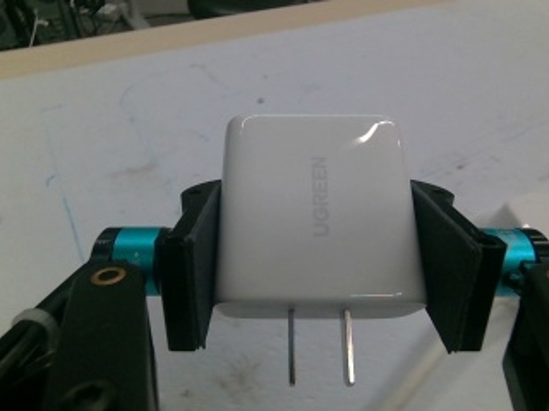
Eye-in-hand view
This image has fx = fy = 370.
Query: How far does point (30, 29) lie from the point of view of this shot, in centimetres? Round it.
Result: approx. 120cm
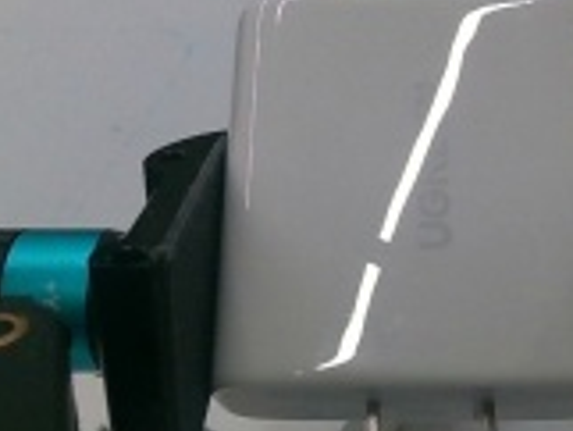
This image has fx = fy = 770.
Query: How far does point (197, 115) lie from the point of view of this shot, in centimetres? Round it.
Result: approx. 36cm
